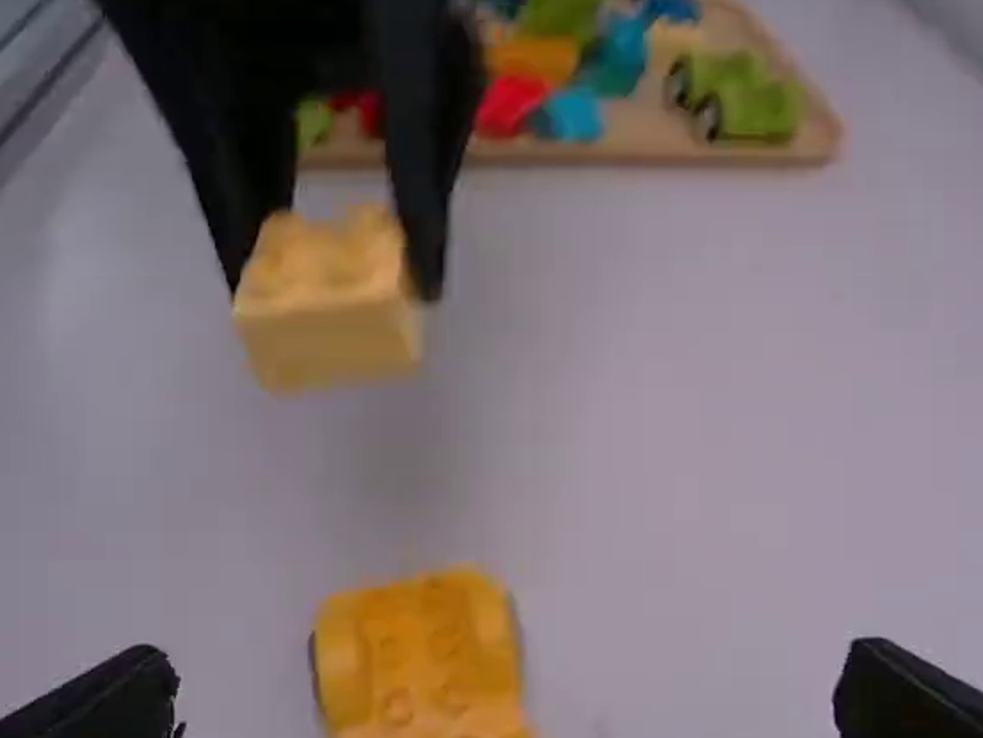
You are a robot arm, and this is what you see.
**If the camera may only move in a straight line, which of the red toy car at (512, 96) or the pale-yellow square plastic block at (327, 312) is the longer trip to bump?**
the red toy car

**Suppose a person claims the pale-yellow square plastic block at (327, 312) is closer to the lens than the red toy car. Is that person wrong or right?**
right

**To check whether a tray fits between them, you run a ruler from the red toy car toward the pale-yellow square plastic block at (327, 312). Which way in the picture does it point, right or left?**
left

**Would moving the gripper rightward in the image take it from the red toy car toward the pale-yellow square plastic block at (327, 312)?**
no

